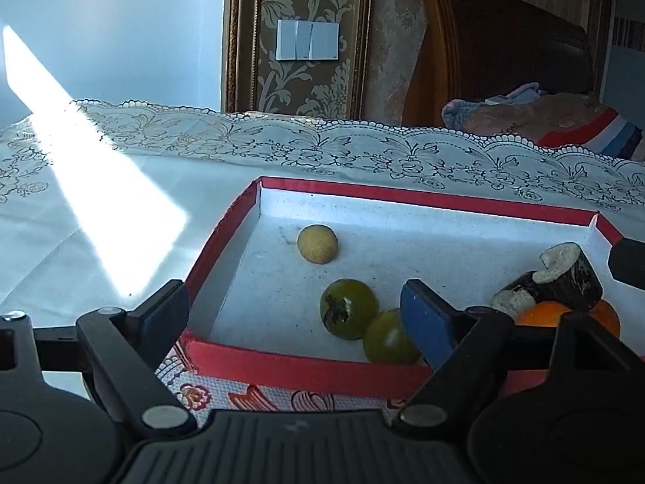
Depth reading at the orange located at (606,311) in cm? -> 20.9
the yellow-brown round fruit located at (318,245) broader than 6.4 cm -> no
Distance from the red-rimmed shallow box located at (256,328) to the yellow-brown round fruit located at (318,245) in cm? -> 7.9
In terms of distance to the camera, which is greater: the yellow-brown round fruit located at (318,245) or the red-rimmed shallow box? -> yellow-brown round fruit
